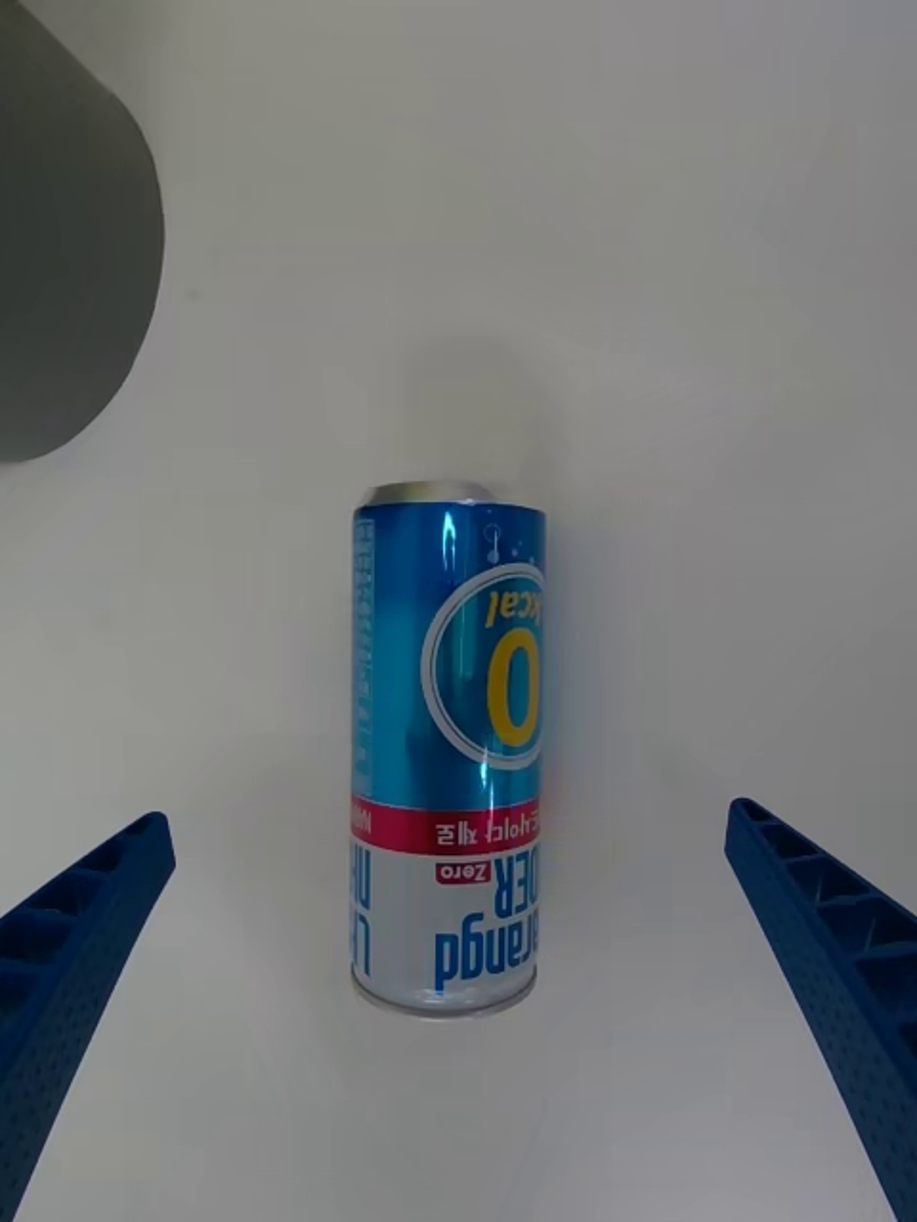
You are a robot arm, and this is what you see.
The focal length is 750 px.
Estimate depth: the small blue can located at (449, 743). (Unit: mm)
183 mm
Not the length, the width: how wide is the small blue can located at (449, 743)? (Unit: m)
0.049 m
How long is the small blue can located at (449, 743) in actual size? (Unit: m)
0.129 m
